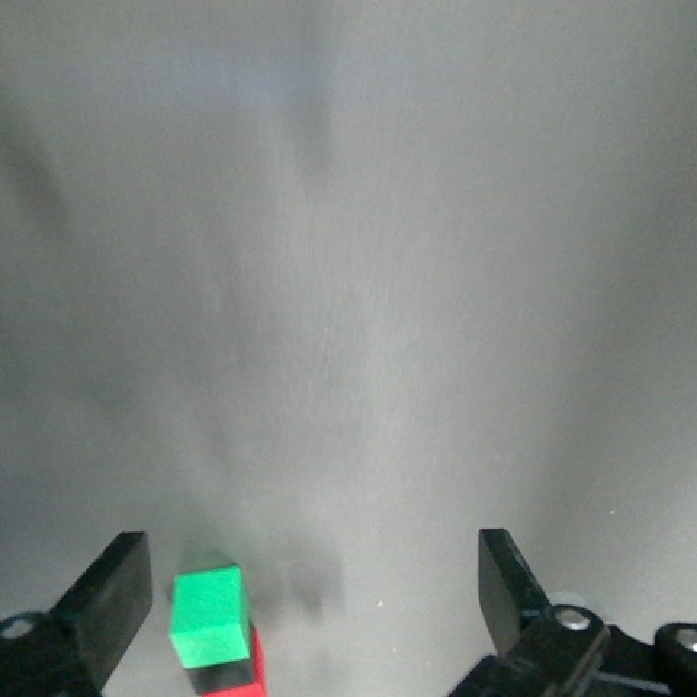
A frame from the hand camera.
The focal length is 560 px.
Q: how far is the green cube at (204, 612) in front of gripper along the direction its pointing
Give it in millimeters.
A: ~114 millimeters
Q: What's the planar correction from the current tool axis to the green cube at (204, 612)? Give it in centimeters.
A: 6.5 centimeters left; 7.9 centimeters down
